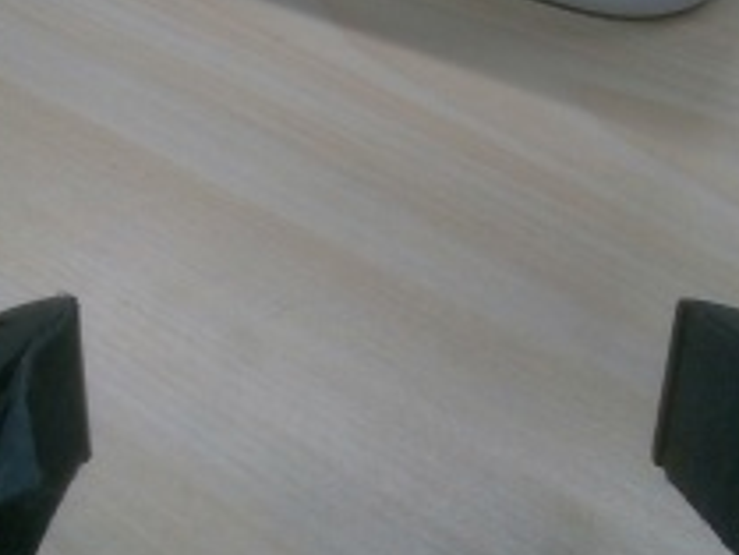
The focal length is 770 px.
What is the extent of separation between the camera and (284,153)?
0.172m

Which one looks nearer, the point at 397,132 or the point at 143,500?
the point at 143,500

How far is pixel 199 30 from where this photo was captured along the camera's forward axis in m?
0.195

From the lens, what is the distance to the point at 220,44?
191 millimetres

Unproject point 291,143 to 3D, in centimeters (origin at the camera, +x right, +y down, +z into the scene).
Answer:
(-1.8, -3.0, 17.4)

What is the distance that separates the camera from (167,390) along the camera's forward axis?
0.467 feet

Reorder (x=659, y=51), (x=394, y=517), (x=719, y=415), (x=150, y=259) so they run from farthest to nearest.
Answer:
(x=659, y=51) → (x=150, y=259) → (x=394, y=517) → (x=719, y=415)

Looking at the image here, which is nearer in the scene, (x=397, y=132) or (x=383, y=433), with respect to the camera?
(x=383, y=433)

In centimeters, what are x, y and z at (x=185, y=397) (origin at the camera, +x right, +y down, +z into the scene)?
(-3.5, 2.2, 14.1)

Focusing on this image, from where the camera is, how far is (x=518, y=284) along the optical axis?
0.154m

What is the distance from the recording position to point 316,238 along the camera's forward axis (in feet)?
0.525

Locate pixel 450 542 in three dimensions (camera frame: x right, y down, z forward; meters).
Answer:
(0.013, 0.044, 0.128)

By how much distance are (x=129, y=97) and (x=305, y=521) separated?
0.365 feet

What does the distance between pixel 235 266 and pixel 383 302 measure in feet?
0.103

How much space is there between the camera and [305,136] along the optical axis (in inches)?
6.88

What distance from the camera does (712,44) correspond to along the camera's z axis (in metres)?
0.188

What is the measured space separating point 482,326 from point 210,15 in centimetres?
11.1

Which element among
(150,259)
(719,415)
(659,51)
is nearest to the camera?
(719,415)

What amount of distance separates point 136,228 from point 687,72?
0.130 meters

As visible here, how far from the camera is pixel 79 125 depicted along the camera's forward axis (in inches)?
7.00

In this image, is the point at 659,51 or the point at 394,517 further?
the point at 659,51

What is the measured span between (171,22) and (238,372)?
10.2 centimetres

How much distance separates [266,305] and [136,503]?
0.045m
